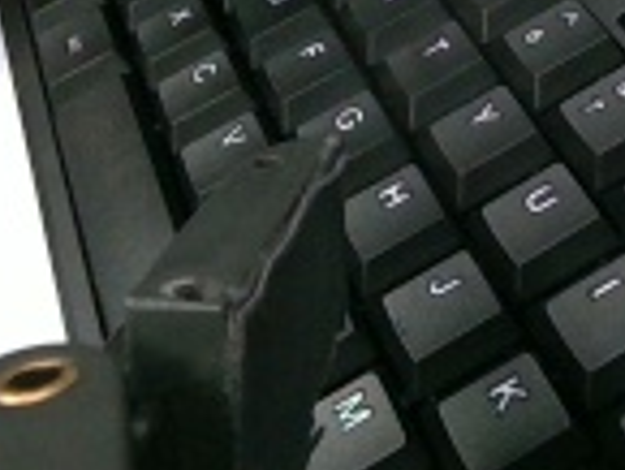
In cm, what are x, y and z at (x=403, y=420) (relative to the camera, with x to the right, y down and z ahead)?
(1.3, 2.5, 12.9)

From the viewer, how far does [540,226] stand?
13.2cm

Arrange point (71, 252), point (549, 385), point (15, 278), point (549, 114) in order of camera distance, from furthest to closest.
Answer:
point (15, 278)
point (71, 252)
point (549, 114)
point (549, 385)

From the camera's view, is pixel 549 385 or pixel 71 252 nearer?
pixel 549 385

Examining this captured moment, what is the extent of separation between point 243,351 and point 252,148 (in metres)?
0.10

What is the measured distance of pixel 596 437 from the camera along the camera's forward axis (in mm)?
118

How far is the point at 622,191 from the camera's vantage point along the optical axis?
0.13 metres

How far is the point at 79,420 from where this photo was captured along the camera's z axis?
66 mm

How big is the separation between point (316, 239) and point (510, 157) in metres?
0.06

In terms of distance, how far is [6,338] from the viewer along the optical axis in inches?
7.27

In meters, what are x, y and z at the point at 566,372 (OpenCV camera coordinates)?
(0.034, 0.019, 0.124)

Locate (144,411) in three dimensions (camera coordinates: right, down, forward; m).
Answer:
(-0.011, 0.012, 0.072)

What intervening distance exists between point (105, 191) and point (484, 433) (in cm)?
8.4

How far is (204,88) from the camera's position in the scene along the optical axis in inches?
6.90

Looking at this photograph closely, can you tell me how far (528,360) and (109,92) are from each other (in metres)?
0.10

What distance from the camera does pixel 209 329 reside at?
70 mm

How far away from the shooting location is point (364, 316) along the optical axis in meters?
0.14

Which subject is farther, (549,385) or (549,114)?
(549,114)

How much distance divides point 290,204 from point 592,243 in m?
0.06

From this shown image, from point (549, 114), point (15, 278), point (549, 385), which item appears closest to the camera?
point (549, 385)

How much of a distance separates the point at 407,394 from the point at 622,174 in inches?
1.76

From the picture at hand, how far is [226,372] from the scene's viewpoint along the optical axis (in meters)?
0.07
